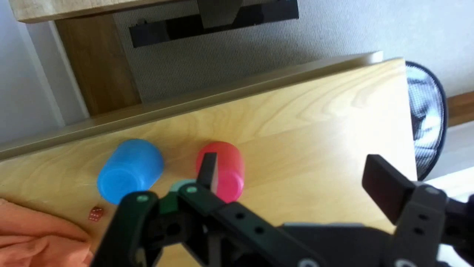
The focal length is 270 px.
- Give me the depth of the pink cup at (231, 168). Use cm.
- 35 cm
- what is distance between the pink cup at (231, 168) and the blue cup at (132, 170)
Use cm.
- 12 cm
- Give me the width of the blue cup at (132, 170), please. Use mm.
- 66 mm
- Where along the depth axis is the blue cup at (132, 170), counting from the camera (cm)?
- 33 cm
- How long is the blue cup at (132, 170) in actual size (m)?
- 0.10 m
